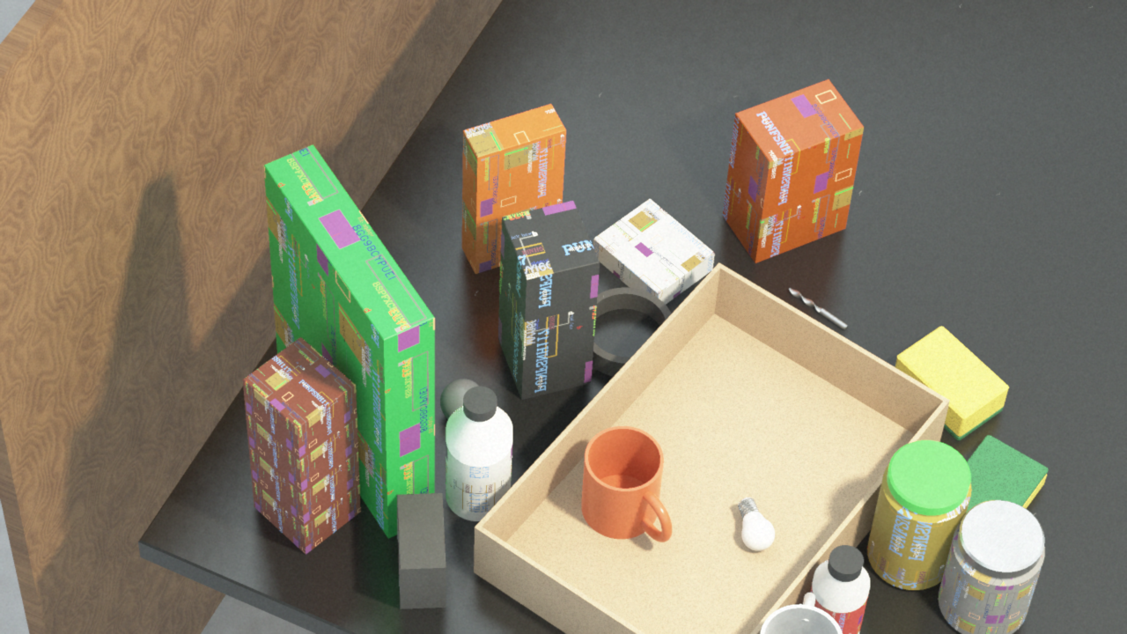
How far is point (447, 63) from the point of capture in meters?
3.372

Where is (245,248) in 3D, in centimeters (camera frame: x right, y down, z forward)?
(-32.7, -7.0, 297.2)

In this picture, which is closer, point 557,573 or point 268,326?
point 557,573

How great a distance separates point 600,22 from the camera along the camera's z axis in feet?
9.980

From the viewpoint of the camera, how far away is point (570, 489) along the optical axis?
8.800ft

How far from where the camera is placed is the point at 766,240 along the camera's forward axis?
2.832 m

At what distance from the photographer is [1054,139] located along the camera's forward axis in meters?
2.966

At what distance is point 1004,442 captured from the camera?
8.974ft

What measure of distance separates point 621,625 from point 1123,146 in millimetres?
818

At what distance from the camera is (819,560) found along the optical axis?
2565 millimetres

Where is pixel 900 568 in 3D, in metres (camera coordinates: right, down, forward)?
(0.303, 0.226, 2.603)

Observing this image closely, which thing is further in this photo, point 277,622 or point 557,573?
point 277,622

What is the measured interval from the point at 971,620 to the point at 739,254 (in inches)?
18.76

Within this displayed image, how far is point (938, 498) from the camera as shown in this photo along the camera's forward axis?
2.528 m

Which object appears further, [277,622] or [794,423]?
[277,622]

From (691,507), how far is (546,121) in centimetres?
38.7

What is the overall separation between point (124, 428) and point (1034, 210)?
0.932 metres

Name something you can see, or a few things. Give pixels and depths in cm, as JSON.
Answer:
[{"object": "mug", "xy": [624, 485], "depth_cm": 268.2}]
